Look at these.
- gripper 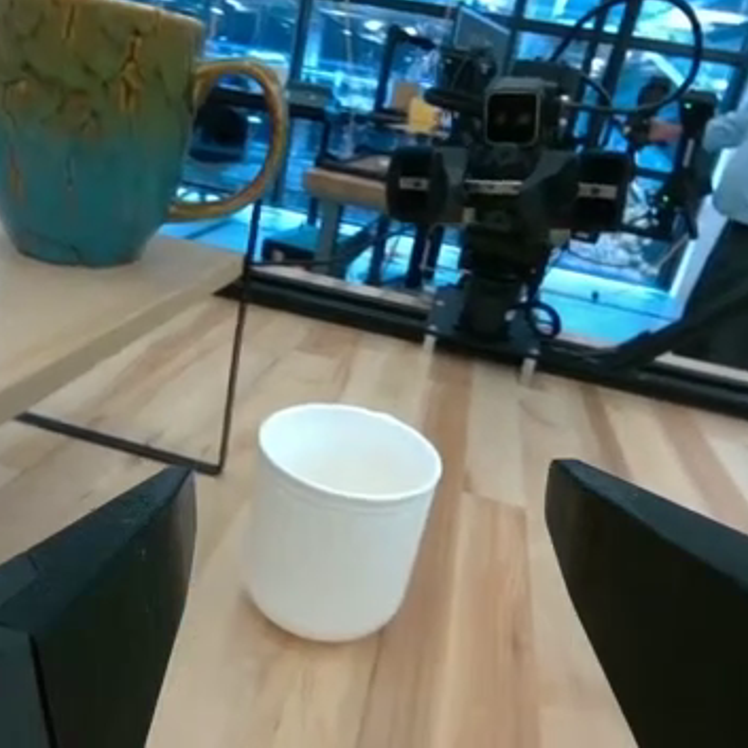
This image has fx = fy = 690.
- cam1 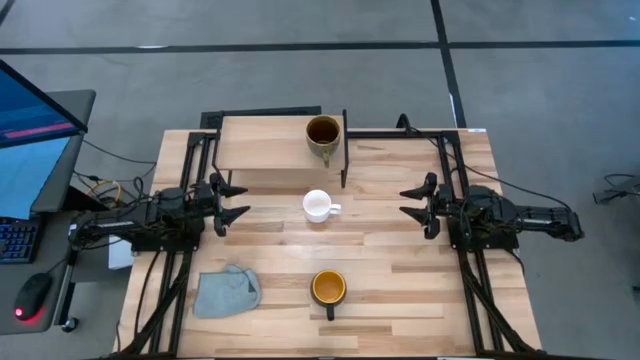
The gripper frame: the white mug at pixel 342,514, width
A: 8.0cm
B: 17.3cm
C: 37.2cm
A: 8.0cm
